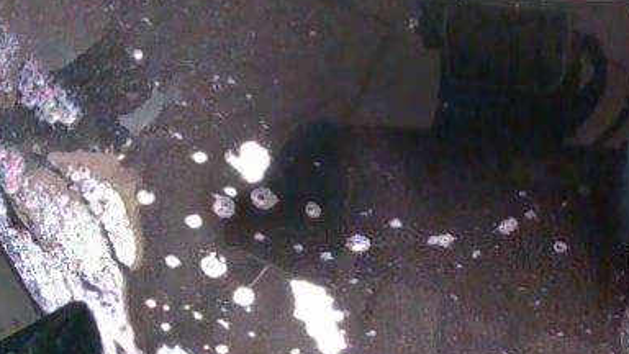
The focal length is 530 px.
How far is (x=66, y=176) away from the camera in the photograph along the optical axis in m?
0.12

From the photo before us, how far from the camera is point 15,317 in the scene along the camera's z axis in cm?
13.8

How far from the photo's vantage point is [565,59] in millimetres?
87

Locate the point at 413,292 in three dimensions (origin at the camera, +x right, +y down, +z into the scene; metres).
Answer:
(0.020, 0.023, 0.107)

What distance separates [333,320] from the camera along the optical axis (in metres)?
0.11

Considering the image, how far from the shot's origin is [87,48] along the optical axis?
0.11 meters

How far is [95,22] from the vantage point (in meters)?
0.11

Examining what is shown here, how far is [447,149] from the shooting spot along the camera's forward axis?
9.7 cm

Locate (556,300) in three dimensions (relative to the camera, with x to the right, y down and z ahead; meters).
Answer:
(0.046, 0.023, 0.099)

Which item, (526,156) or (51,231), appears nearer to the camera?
(526,156)

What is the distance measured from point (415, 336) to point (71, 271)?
0.08 metres

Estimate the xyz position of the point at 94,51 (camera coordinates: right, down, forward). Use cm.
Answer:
(-4.6, -2.6, 11.2)

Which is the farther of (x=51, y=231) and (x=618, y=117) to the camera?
(x=51, y=231)

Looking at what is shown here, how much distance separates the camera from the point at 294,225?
110 mm

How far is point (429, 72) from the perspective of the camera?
0.09m

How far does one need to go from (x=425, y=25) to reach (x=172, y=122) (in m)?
0.06

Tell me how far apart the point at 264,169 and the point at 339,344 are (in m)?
0.04

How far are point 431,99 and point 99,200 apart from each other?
76mm

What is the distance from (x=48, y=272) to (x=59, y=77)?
47 mm

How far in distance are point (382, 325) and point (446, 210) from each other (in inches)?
1.11

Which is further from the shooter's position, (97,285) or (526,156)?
(97,285)
